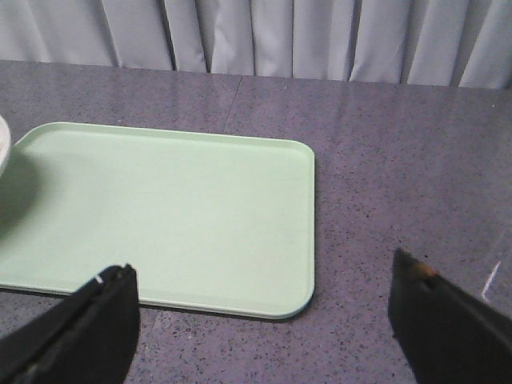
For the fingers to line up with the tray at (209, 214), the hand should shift 5.2 centimeters to the left.
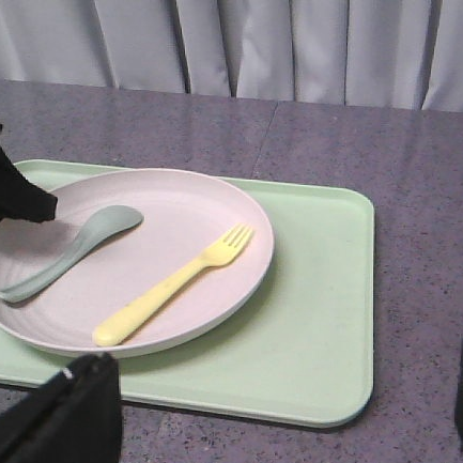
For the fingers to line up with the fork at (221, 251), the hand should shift 5.0 centimeters to the left.
